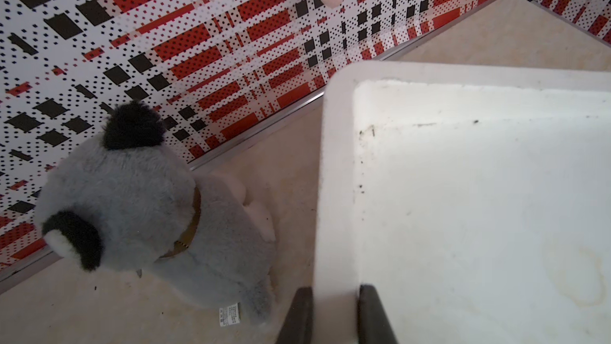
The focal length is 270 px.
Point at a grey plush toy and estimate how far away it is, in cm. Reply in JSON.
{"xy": [145, 211], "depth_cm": 22.0}
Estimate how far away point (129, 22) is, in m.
0.305
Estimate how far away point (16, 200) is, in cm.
37.7
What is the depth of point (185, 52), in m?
0.363
